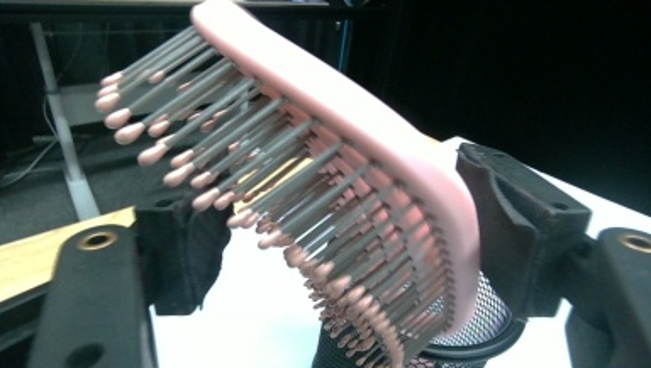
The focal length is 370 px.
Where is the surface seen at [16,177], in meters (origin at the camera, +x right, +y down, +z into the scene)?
(-1.253, -0.027, 1.449)

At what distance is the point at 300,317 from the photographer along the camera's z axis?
259 mm

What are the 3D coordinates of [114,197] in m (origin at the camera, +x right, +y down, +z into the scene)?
(-0.833, 0.054, 1.427)

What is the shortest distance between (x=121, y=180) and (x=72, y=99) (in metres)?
0.37

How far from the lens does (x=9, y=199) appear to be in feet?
4.38

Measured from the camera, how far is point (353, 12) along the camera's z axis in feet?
4.14

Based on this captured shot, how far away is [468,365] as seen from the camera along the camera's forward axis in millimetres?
146

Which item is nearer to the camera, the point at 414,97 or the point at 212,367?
the point at 212,367

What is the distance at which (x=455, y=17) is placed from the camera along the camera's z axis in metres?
1.20

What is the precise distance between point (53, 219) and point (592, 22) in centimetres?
166.7

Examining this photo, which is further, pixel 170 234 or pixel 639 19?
pixel 639 19

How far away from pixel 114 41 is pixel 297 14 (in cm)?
83.9

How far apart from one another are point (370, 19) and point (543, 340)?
1.26 m

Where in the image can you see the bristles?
(297, 209)

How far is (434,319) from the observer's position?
0.09 m

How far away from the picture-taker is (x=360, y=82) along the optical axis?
1.47 m

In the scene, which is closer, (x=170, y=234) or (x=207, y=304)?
(x=170, y=234)

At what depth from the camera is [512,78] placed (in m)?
0.97
